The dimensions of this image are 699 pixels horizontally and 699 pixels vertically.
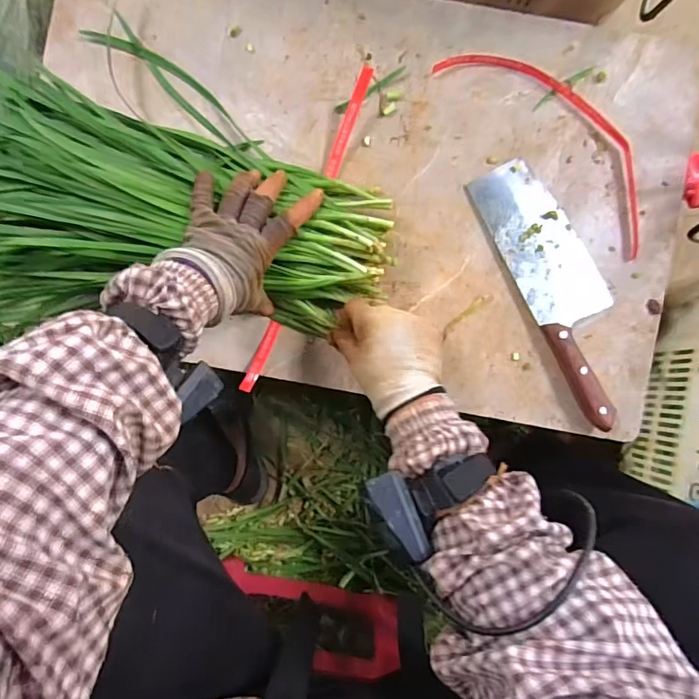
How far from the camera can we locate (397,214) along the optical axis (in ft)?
1.67

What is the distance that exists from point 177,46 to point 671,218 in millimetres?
543

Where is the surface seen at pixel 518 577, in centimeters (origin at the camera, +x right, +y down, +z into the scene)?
(10.9, 14.9, 30.9)

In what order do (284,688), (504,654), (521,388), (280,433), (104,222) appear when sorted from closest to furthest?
(504,654)
(284,688)
(104,222)
(521,388)
(280,433)

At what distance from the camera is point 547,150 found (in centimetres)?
51.9

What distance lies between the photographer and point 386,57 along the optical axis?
0.52 m

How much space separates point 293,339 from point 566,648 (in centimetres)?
34.0

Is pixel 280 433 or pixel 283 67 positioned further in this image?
pixel 280 433

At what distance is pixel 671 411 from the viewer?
0.58 meters

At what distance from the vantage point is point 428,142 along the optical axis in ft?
1.69

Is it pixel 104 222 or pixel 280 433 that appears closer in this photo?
pixel 104 222

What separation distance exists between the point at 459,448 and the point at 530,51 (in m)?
0.42

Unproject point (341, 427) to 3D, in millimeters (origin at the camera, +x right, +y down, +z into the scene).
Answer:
(-16, 131, 783)

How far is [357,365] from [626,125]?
1.243 ft

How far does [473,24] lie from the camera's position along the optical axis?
521 mm

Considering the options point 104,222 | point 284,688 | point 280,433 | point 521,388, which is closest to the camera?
point 284,688

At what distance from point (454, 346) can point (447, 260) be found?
8.9 centimetres

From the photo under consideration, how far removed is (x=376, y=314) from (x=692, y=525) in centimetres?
30.8

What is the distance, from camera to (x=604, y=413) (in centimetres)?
48.2

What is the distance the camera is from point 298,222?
438 millimetres

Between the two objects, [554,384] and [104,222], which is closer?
[104,222]

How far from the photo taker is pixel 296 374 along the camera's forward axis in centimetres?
49.1

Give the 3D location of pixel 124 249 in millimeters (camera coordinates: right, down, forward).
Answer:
(-219, -96, 459)
